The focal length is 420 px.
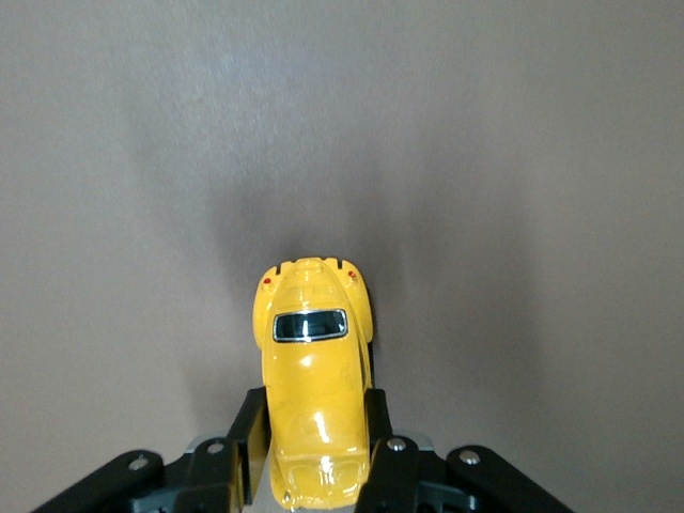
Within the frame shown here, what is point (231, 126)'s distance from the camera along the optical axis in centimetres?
16.5

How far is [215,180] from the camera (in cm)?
16.8

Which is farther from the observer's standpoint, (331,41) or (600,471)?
(600,471)

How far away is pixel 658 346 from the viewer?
18.8cm

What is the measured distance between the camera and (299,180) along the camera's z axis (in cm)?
17.0

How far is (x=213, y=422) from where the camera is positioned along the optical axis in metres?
0.18

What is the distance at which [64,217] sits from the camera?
0.17 m

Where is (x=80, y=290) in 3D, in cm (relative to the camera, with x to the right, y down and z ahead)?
(-11.1, 1.3, 17.2)

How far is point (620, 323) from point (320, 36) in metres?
0.18

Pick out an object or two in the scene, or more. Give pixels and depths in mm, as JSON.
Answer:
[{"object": "car", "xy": [312, 374], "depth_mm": 145}]

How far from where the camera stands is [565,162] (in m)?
0.17

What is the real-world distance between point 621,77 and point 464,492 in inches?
6.75

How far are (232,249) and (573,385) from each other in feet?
0.54

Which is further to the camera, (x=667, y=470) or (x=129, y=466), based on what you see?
(x=667, y=470)

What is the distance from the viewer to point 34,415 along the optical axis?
179mm

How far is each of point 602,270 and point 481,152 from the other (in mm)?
76

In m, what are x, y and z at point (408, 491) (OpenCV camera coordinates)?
(0.014, 0.051, 0.090)

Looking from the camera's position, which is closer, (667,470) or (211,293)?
(211,293)
